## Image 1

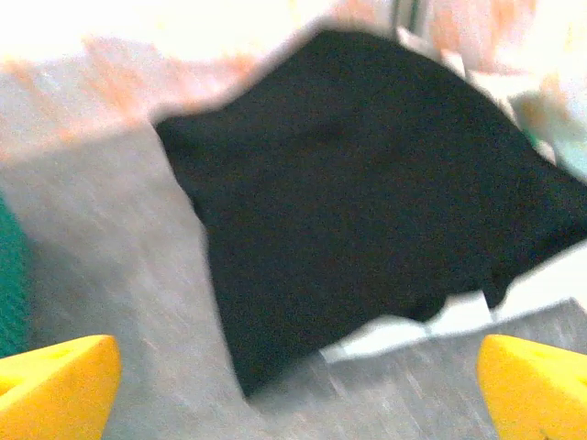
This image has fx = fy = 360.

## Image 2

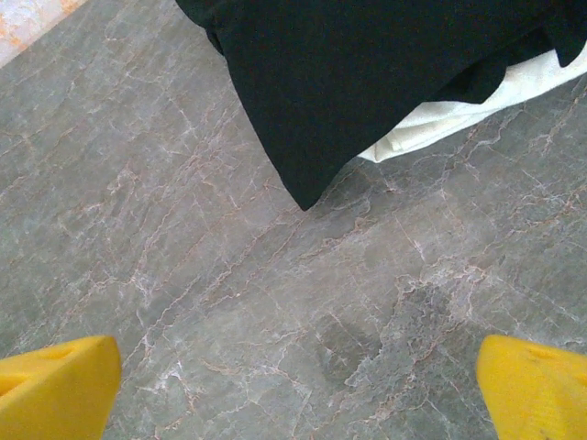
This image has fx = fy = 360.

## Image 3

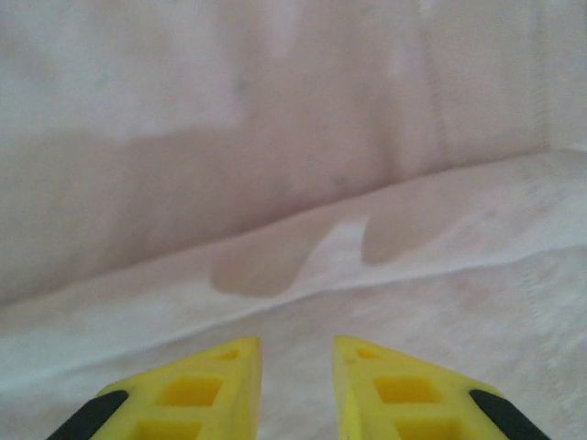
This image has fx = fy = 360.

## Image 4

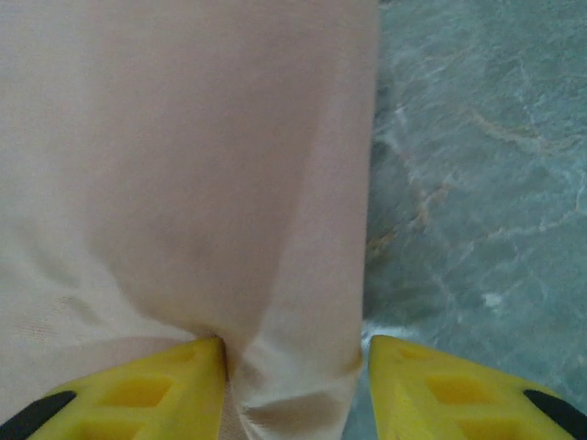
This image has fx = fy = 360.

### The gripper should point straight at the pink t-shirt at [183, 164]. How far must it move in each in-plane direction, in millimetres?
left by 31 millimeters, up by 43 millimeters

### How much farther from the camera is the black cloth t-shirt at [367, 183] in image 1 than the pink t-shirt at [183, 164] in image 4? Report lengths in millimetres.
120 millimeters

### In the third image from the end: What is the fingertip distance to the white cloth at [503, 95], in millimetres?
~167 millimeters

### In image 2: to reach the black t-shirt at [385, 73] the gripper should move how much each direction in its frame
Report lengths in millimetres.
right by 40 millimeters, up by 60 millimeters, forward by 107 millimeters

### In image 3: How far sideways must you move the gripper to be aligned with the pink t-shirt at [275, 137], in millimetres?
left by 7 millimeters

